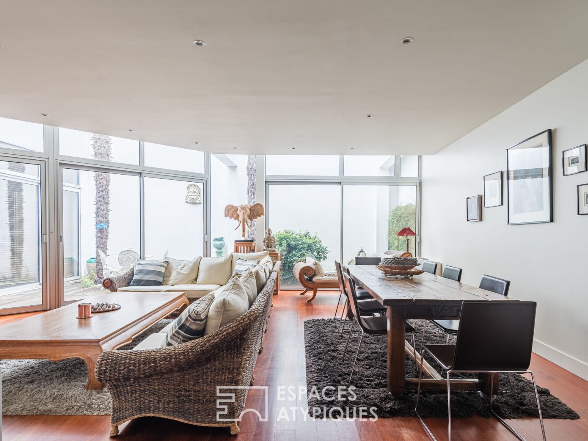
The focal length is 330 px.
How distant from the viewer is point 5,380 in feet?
8.72

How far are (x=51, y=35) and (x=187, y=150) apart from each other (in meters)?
4.15

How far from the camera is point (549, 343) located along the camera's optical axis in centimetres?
312

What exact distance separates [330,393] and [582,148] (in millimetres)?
2819

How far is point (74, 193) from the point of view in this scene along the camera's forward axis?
5.31m

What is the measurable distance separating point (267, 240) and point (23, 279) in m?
3.77

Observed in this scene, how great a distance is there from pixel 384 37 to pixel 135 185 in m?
4.97

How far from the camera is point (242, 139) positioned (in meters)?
5.09

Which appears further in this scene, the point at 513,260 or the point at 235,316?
the point at 513,260

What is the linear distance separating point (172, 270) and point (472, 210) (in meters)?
4.40

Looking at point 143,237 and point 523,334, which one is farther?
point 143,237

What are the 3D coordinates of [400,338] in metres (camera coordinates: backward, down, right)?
(-2.37, 0.85, 0.77)

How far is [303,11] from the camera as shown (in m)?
2.06

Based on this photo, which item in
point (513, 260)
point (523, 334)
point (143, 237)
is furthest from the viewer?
point (143, 237)

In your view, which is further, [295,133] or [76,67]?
[295,133]

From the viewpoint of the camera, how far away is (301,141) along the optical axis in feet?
16.9

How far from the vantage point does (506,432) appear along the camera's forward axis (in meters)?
1.97

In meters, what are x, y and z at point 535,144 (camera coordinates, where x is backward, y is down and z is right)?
(-3.25, -0.75, 2.38)

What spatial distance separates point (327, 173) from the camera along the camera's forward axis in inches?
270

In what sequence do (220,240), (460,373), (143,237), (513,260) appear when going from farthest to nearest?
1. (220,240)
2. (143,237)
3. (513,260)
4. (460,373)

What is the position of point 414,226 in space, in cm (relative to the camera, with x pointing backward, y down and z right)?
(-683, 13, 248)

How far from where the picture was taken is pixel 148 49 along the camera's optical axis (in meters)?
2.52

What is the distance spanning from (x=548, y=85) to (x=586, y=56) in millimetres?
492
